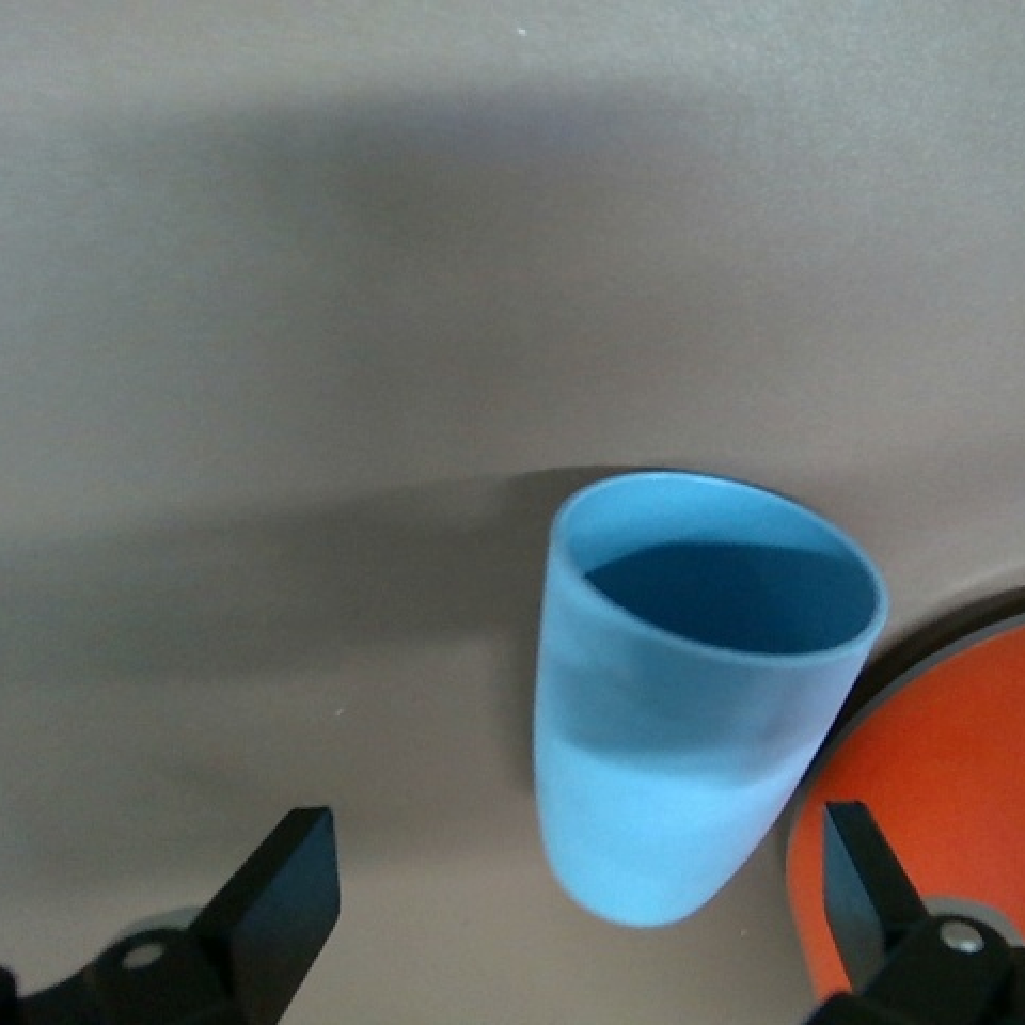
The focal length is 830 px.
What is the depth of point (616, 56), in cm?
17.1
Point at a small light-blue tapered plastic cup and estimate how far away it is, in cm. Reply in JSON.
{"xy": [684, 692], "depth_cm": 16.7}
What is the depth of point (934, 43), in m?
0.172
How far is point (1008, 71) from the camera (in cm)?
17.4
